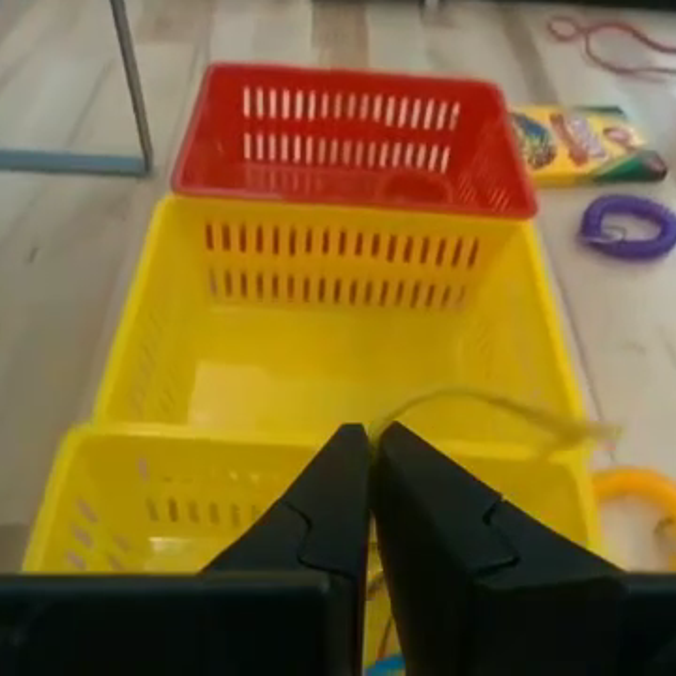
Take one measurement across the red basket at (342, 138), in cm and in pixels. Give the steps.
Actual size: about 15.2 cm
Edges: (190, 126), (518, 151)
Size in pixels = sqrt((518 - 190)^2 + (151 - 126)^2) = 329 px
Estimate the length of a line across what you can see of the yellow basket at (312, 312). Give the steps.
Actual size: about 14.9 cm
Edges: (127, 309), (560, 336)
Size in pixels = sqrt((560 - 127)^2 + (336 - 309)^2) = 434 px
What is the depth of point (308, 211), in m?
0.248
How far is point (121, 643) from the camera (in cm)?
3.5
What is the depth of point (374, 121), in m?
0.332
